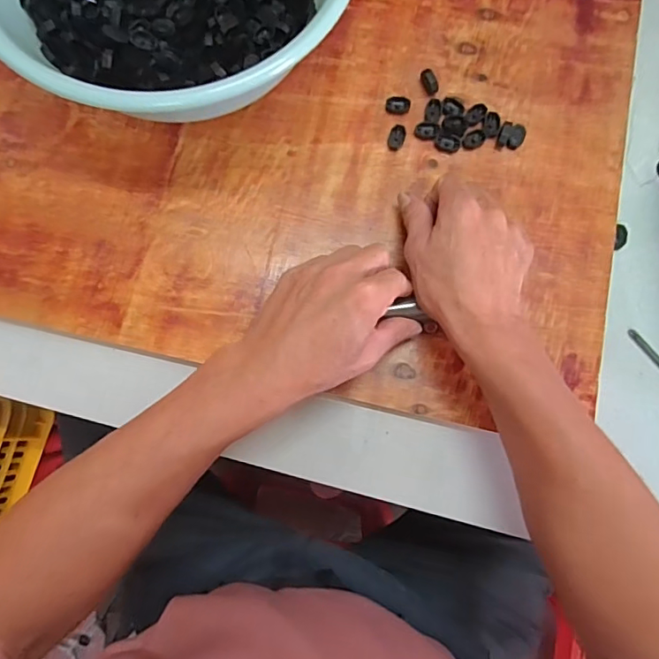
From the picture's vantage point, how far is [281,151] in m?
0.437

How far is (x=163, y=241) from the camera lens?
0.419 m

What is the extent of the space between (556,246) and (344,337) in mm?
225

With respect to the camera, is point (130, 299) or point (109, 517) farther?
point (130, 299)

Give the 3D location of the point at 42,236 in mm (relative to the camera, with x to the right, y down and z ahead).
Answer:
(-241, -79, 413)

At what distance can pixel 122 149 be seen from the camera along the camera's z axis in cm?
43.0

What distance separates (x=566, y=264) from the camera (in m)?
0.432

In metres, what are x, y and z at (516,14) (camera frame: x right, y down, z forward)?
(0.176, -0.297, 0.468)

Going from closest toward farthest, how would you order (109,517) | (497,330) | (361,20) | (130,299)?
1. (109,517)
2. (497,330)
3. (130,299)
4. (361,20)

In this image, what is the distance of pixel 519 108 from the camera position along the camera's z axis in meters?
0.454

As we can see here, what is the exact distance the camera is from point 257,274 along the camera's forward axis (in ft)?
1.375

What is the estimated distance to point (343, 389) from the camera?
1.343 ft

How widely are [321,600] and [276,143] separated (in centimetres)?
37.2

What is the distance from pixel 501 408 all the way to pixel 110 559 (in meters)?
0.267

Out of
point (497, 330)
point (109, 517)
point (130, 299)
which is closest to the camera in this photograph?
point (109, 517)

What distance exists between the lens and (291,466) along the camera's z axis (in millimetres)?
406

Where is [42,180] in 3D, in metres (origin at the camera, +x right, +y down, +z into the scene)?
(-0.248, -0.129, 0.423)

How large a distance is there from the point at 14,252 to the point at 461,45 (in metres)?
0.436

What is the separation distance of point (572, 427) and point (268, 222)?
0.275m

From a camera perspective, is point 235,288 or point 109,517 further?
point 235,288

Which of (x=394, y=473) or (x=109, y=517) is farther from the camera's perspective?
(x=394, y=473)

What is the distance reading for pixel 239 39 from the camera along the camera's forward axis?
418mm

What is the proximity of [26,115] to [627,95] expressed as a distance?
0.539m
